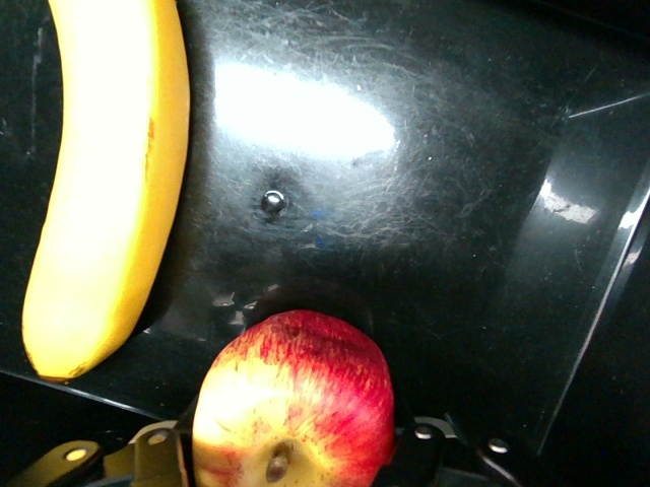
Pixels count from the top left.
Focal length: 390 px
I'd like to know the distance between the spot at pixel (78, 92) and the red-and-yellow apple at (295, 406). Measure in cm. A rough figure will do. around 12 cm
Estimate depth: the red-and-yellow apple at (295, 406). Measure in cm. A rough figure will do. around 11 cm
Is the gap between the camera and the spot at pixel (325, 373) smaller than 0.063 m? no
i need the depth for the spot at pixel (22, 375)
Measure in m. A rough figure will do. around 0.18 m
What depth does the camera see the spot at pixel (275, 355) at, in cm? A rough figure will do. around 12 cm
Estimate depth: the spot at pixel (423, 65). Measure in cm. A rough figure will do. around 16 cm
